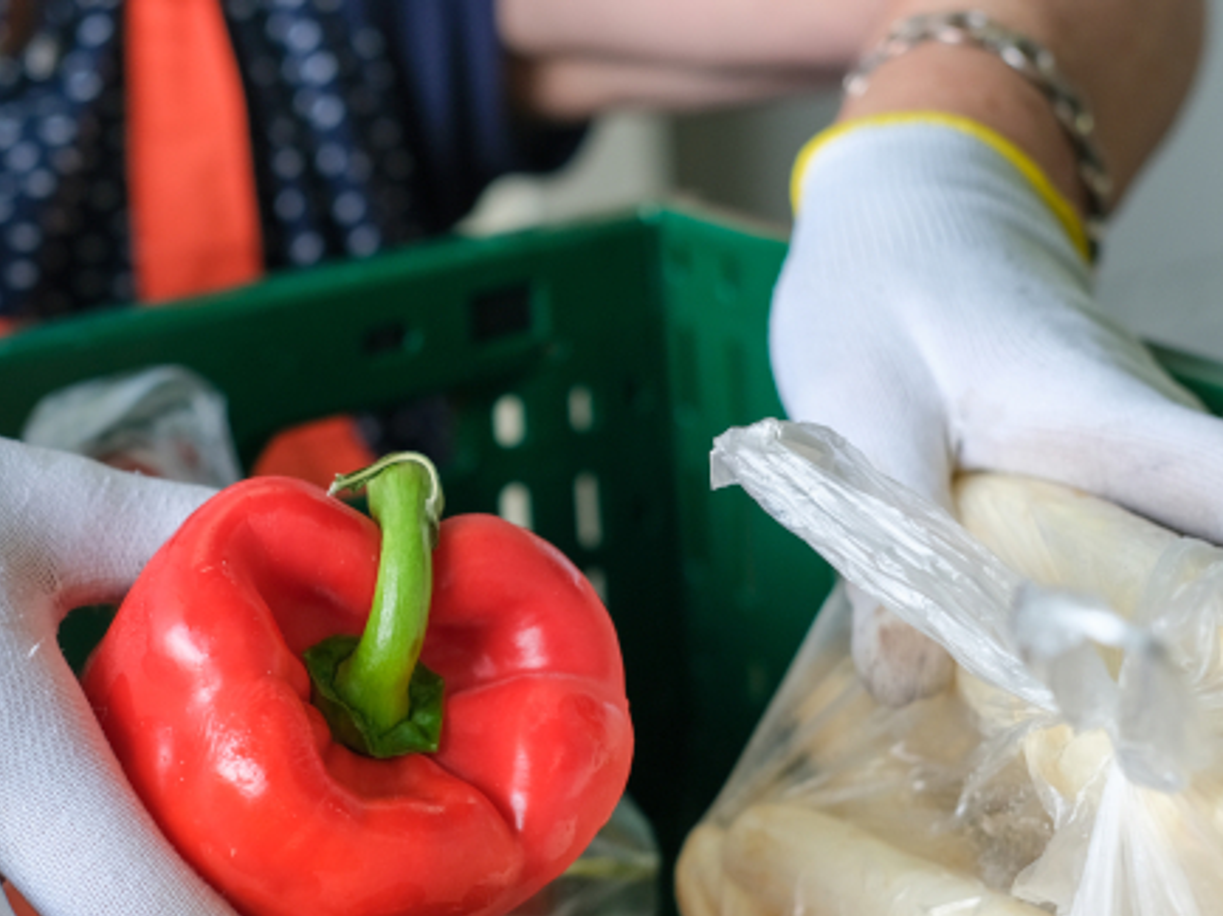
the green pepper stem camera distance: 16.0 inches
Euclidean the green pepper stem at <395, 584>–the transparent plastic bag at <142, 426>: 6.4 inches
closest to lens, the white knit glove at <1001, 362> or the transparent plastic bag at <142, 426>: the white knit glove
